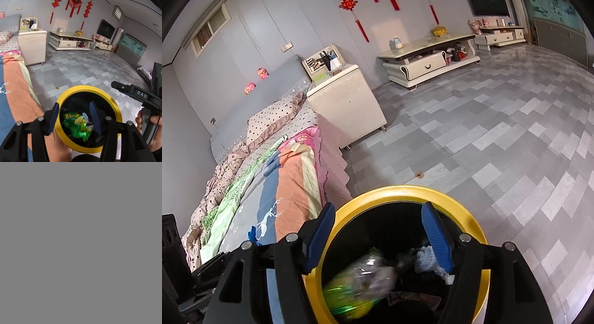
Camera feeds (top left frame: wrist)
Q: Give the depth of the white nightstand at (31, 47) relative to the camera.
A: It's 0.908 m away.
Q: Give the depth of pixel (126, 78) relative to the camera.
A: It's 2.078 m away.
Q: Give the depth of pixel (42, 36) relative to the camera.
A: It's 0.918 m away.
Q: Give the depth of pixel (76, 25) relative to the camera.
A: It's 2.257 m away.
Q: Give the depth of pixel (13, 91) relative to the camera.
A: It's 0.221 m away.
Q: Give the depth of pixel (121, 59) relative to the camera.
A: It's 3.969 m away.
